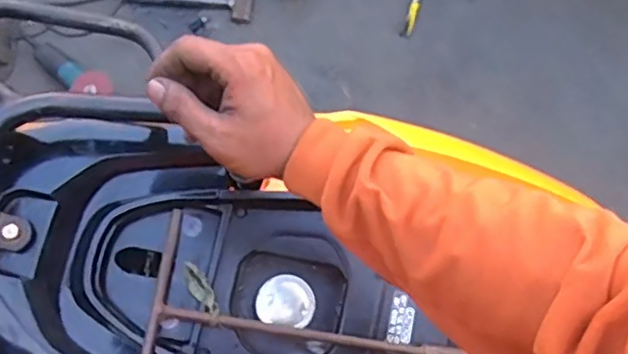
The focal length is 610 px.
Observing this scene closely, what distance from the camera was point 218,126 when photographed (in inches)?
15.41

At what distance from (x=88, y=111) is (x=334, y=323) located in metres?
0.285

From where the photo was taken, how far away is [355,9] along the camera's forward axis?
58.59 inches

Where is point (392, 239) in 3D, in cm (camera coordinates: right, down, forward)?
(5.0, 4.0, 37.8)

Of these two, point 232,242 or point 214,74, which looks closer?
point 214,74

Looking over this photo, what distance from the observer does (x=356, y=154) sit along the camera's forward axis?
0.387m

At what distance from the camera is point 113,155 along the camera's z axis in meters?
0.544

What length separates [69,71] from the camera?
4.761 ft

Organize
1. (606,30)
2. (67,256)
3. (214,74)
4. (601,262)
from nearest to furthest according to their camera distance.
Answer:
(601,262), (214,74), (67,256), (606,30)

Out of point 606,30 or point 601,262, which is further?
point 606,30

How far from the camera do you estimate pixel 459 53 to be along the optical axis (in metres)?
1.501

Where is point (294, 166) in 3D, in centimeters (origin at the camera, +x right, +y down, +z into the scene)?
(-1.2, -0.6, 40.9)

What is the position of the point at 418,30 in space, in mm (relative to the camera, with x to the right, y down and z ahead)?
(256, -348, 1489)

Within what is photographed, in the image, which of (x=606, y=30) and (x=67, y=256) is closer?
(x=67, y=256)

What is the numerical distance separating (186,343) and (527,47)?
1258 millimetres

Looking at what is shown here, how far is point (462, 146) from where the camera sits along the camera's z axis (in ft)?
2.025

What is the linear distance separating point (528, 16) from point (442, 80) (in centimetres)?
26.3

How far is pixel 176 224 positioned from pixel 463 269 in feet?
0.947

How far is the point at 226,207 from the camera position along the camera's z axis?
0.554 m

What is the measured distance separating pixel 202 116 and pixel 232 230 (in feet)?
0.615

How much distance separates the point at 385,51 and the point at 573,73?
479mm

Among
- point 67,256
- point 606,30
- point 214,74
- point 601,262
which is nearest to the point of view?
point 601,262

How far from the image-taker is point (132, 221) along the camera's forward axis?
541 mm
